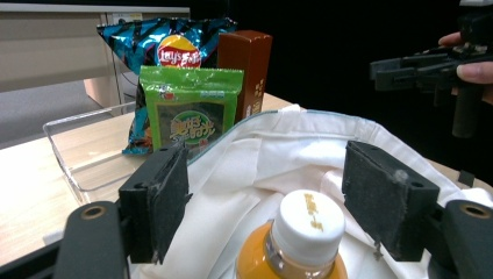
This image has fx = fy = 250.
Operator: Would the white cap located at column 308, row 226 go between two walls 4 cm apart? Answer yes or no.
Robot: Yes
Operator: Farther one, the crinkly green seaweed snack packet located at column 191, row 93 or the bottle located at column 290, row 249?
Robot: The crinkly green seaweed snack packet
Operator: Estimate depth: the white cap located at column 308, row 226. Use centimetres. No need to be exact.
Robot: Approx. 11 cm
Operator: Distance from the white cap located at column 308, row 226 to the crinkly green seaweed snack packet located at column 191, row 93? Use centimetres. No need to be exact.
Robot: Approx. 22 cm
